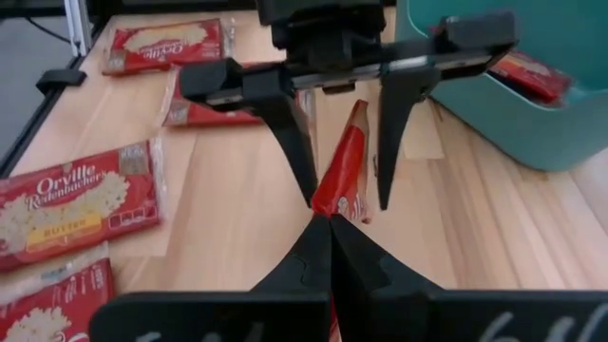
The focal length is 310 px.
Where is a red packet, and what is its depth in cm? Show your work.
Pixel: (146, 48)
Edges: (105, 53), (230, 41)
Size in pixels = √((230 - 105)² + (53 - 41)²) = 126 px
Physical size ≈ 17.5 cm
Depth = focal length · physical size / size in pixels = 310 · 17.5 / 126 = 43.1 cm
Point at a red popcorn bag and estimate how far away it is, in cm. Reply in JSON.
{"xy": [85, 200], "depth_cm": 29.0}
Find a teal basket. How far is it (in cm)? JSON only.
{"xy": [549, 138], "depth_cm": 27.8}
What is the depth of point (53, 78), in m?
0.410
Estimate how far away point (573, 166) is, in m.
0.300
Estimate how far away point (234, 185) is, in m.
0.312
